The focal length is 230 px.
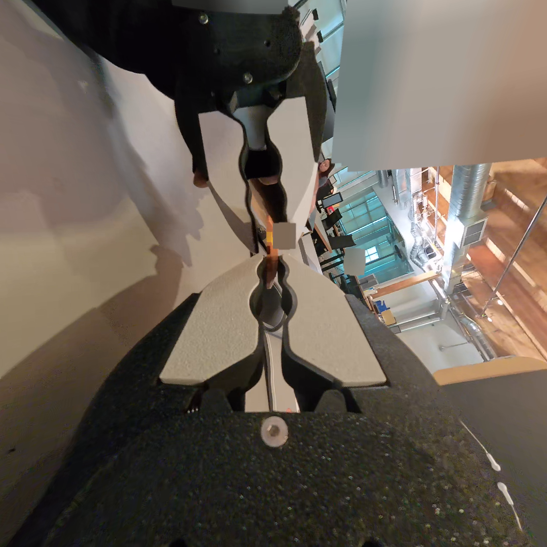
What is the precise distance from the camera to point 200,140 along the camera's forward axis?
145 millimetres

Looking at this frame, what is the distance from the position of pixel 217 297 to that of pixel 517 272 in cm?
605.9

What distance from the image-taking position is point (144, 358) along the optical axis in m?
0.068

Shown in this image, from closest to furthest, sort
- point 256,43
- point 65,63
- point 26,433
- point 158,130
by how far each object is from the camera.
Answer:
1. point 26,433
2. point 256,43
3. point 65,63
4. point 158,130

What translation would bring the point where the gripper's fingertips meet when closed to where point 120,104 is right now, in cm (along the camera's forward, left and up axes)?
(6.3, 13.8, 14.2)

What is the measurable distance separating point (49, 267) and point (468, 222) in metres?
4.865

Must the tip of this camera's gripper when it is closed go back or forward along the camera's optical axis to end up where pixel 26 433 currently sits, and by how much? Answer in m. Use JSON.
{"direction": "back", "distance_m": 0.059}

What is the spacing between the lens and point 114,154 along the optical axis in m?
0.177

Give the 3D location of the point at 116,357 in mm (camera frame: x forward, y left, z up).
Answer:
(122, 83, -44)

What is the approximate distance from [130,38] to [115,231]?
0.548ft

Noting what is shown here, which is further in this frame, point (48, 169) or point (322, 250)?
point (322, 250)

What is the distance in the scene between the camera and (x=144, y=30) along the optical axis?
183mm

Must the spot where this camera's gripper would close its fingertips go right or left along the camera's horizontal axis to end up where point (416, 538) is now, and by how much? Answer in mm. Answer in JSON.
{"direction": "right", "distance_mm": 23}

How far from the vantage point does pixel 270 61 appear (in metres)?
0.138

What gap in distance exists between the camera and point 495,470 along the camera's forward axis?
375 millimetres

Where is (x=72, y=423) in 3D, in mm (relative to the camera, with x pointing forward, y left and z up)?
(97, 85, -64)

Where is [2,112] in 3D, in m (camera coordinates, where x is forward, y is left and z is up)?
(0.120, 0.142, 0.084)

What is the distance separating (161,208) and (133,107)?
4.42 inches

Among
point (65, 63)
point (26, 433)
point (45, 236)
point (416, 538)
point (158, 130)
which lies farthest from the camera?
point (158, 130)

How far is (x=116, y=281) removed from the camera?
0.138 metres

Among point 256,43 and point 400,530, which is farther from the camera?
point 256,43

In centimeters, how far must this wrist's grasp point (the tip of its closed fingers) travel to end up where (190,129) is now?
9.7

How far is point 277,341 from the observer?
0.920 ft

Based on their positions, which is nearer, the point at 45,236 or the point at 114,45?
the point at 45,236

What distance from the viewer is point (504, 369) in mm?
454

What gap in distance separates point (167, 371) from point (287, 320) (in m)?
0.041

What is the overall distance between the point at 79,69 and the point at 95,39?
0.034 m
